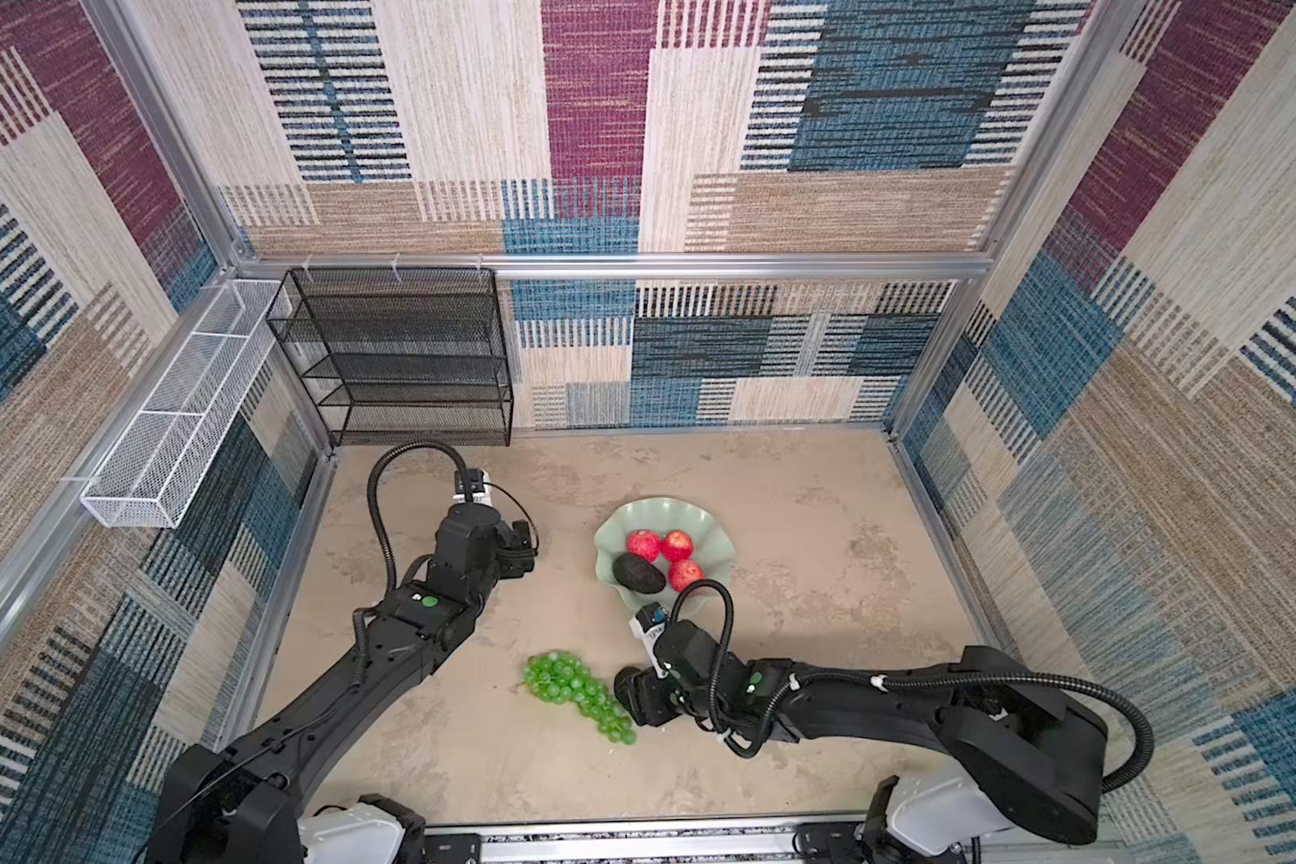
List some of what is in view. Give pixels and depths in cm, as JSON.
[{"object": "white wire mesh basket", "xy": [147, 480], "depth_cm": 71.3}, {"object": "black wire mesh shelf", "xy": [385, 357], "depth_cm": 112.1}]
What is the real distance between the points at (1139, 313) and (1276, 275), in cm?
14.4
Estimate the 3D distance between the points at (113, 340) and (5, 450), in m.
0.199
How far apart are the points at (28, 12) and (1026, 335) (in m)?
1.297
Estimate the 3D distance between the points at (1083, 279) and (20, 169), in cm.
124.8
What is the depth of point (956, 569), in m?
1.073
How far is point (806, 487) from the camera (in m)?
1.142
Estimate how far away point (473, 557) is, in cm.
63.7
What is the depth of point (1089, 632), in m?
0.802
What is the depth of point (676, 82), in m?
0.774
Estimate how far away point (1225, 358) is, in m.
0.618
